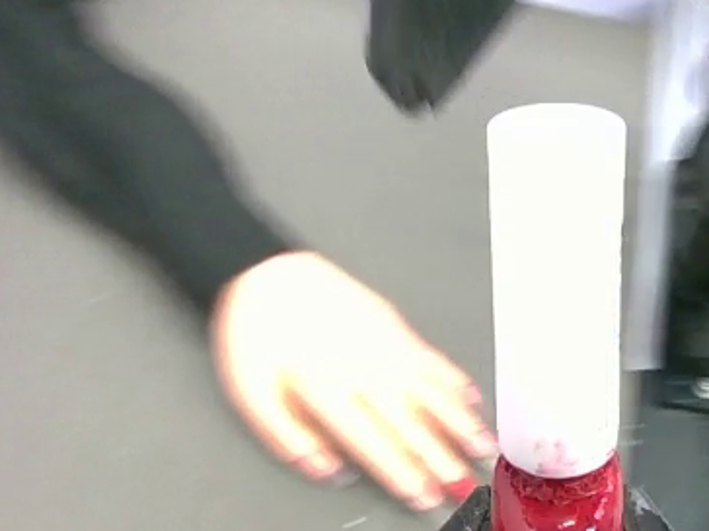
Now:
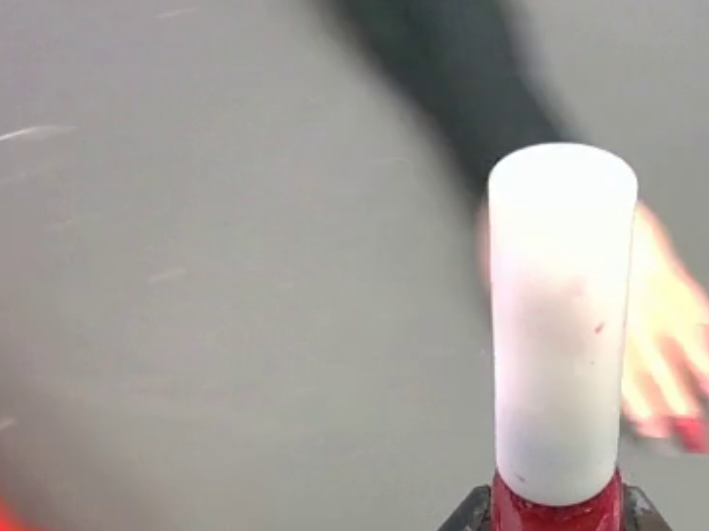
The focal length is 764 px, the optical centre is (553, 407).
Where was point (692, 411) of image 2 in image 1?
[464, 472]
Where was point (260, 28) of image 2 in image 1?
out of view
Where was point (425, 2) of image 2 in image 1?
[109, 136]
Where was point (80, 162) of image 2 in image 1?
out of view
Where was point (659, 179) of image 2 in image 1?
[387, 266]
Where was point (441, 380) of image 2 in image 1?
[196, 505]
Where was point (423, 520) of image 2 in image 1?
out of view
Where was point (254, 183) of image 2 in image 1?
out of view
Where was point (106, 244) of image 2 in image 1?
out of view
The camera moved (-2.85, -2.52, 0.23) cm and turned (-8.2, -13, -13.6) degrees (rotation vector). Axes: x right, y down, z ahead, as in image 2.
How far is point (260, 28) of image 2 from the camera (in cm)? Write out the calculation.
In image 1: out of view, so can't triangulate
Depth: about 47.0 cm
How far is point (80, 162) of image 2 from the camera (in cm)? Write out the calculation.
In image 1: out of view, so can't triangulate
Depth: about 43.2 cm
